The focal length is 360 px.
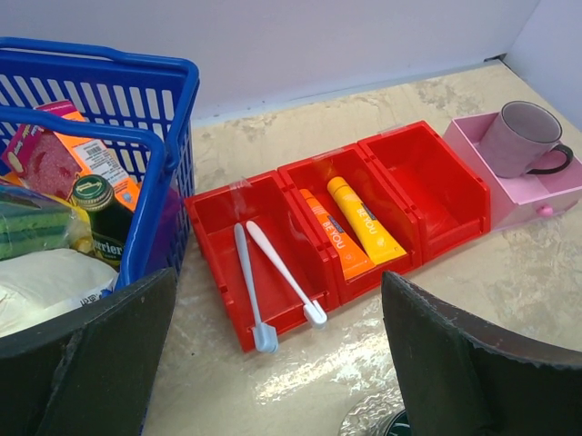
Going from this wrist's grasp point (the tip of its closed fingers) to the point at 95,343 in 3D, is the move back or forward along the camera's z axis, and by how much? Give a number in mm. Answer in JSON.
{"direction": "back", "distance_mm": 61}

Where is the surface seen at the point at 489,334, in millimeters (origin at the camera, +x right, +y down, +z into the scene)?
(45, 26, 81)

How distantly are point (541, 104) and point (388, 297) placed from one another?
0.766 m

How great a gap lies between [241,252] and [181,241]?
73 mm

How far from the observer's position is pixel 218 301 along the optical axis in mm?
428

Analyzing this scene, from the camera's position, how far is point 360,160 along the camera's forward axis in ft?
1.541

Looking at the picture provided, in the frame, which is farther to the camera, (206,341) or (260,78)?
(260,78)

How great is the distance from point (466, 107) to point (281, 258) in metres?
0.481

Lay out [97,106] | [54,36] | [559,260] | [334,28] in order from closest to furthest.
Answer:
1. [97,106]
2. [54,36]
3. [559,260]
4. [334,28]

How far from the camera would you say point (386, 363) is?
40.4 centimetres

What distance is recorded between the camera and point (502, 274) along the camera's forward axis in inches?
18.86

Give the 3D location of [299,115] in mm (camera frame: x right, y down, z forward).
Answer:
(5, -184, 619)

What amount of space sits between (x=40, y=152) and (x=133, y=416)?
0.360m

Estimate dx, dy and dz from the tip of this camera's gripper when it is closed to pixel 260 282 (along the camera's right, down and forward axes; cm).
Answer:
(-3.7, 5.1, 29.1)

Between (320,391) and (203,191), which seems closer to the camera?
(320,391)

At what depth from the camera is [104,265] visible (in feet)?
0.907

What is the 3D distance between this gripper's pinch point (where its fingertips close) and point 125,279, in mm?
121

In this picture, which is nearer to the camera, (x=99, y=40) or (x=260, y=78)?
(x=99, y=40)

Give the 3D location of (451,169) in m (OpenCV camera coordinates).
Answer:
(0.215, -0.072, 0.490)

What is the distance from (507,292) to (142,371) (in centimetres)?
48.4

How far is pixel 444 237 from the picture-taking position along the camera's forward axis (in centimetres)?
45.1

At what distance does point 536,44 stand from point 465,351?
89.7 centimetres

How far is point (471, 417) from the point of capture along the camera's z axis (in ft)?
0.241

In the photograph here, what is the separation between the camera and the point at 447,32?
67.6 cm

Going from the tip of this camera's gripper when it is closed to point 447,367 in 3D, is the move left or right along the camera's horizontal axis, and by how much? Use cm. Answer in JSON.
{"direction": "right", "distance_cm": 4.4}

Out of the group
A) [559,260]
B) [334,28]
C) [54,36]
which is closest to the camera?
[54,36]

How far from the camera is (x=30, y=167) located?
380mm
